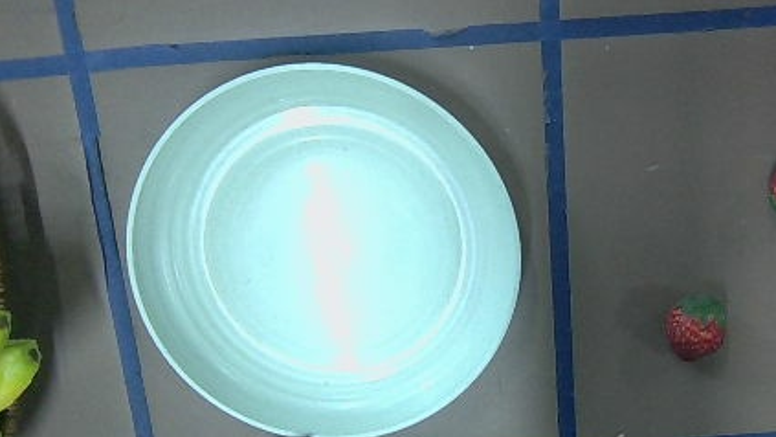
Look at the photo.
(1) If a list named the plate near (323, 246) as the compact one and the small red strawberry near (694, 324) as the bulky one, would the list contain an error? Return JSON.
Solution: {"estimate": "yes"}
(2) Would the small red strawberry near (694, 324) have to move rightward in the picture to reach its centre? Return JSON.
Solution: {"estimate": "no"}
